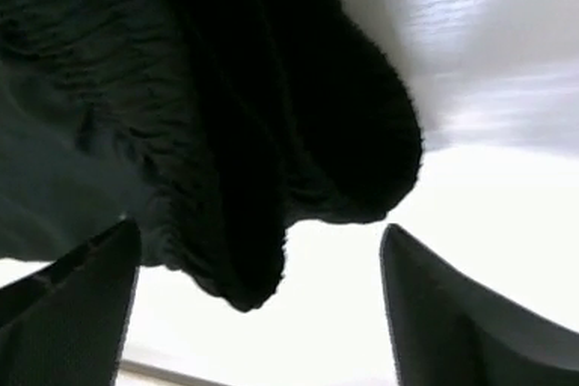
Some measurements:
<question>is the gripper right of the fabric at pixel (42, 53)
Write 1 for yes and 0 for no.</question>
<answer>1</answer>
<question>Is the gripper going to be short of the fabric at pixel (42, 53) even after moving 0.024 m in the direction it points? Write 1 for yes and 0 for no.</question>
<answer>1</answer>
